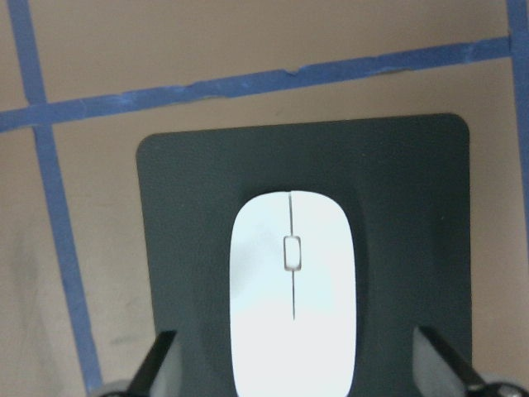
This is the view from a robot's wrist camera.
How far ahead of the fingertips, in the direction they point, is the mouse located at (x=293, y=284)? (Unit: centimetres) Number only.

2.1

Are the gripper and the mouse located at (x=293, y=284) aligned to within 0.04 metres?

Yes.

